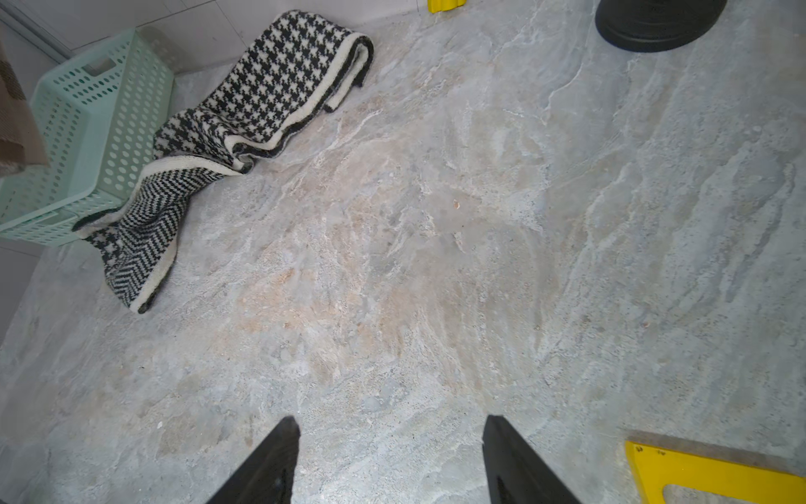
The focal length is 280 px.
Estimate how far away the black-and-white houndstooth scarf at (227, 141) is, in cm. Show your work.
Physical size ≈ 51.4 cm
Edge pixels: (104, 270), (337, 26)
Size in the image = √((337 − 104)² + (270 − 26)²) = 337 px
Depth = focal length × physical size ÷ size in the image = 280 × 51.4 ÷ 337 = 42.7 cm
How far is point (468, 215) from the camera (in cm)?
32.1
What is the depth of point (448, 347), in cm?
28.6
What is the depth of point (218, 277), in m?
0.40
